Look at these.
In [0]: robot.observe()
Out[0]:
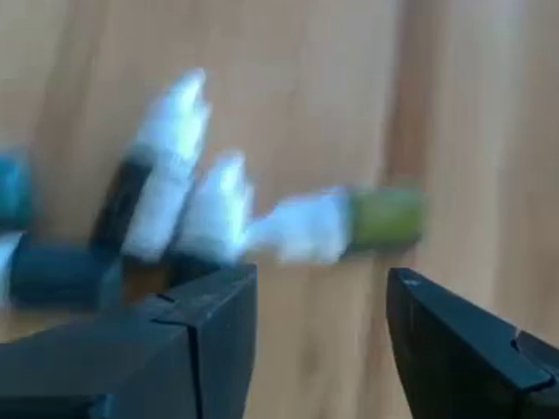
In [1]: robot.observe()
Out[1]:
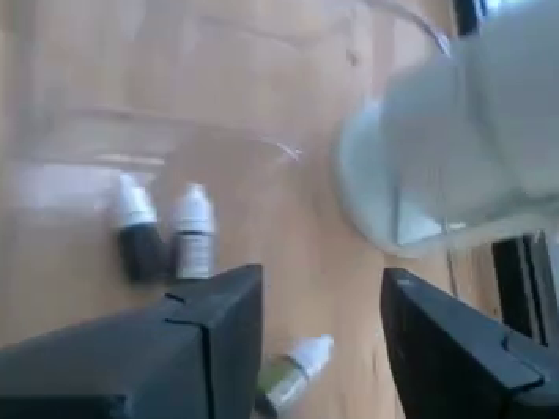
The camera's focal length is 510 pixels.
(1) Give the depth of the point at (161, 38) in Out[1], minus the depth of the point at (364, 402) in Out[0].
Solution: 11.6 centimetres.
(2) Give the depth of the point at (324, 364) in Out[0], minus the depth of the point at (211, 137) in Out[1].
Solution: -11.5 centimetres.
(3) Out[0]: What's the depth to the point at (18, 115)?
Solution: 13.2 centimetres.
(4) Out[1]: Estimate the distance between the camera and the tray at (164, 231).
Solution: 23.6 centimetres.
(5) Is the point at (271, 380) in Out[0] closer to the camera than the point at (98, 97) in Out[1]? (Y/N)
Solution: Y.
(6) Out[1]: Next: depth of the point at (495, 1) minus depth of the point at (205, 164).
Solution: 16.7 centimetres.
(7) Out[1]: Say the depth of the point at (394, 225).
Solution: 29.4 centimetres.
